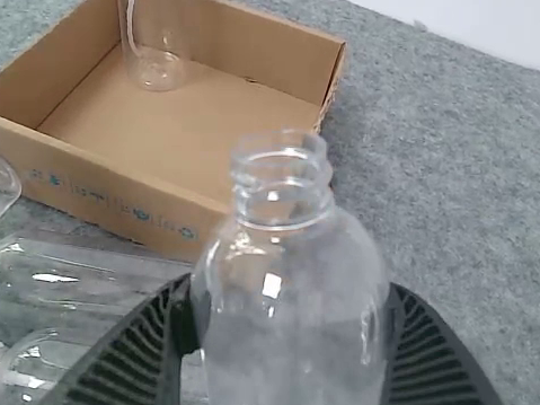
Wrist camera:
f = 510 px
depth to the point at [33, 86]	31 cm
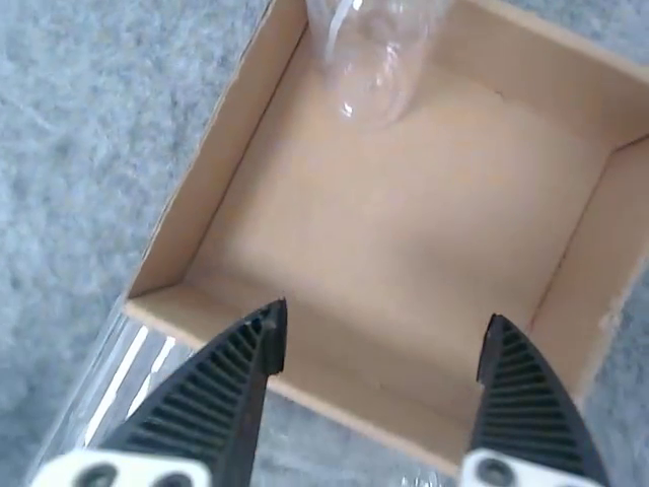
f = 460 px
depth to the point at [630, 230]	18 cm
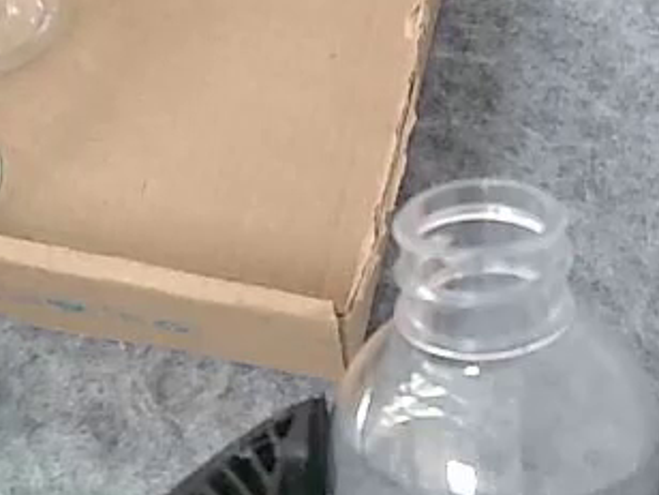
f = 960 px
depth to the open-necked bottle at [482, 410]	13 cm
